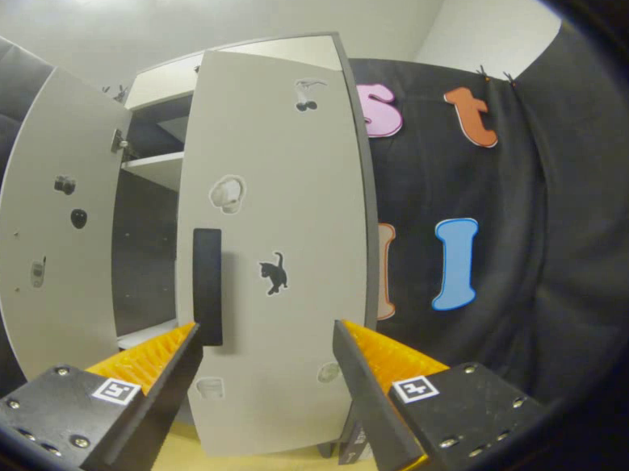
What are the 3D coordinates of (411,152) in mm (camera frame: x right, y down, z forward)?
(310, -280, 726)

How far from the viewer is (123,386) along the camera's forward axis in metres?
0.06

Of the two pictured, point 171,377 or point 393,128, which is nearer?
point 171,377

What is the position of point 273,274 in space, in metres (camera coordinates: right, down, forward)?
(-0.046, 0.051, 0.289)

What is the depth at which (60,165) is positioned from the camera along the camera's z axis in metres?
0.25

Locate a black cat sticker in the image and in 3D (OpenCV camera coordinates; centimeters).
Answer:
(274, 273), at (-4.5, 5.0, 29.0)

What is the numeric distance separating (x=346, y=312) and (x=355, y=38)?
211.8 cm

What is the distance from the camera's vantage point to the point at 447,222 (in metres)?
0.72

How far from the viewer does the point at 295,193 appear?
0.31 metres

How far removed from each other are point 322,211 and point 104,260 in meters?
0.42

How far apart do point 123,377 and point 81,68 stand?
229.4cm

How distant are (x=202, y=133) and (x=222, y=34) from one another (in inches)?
71.02

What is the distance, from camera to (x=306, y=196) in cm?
32.0

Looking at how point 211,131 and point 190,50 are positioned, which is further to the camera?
point 190,50

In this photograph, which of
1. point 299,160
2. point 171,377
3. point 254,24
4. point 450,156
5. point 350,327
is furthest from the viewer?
point 254,24

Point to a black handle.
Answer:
(207, 286)

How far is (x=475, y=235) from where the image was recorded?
0.72m

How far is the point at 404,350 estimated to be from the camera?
110 mm

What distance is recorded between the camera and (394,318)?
0.74 metres
